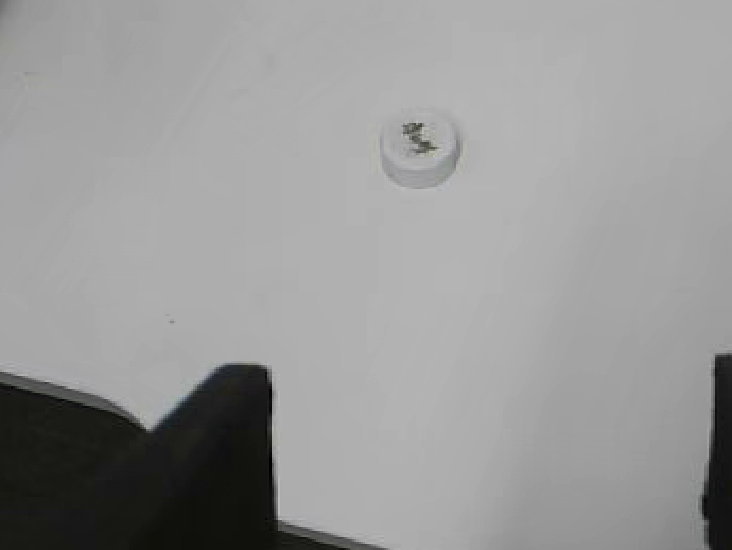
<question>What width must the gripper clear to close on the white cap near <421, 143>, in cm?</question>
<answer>About 3.0 cm across.</answer>
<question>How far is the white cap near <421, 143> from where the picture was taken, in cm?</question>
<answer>The depth is 39.8 cm.</answer>
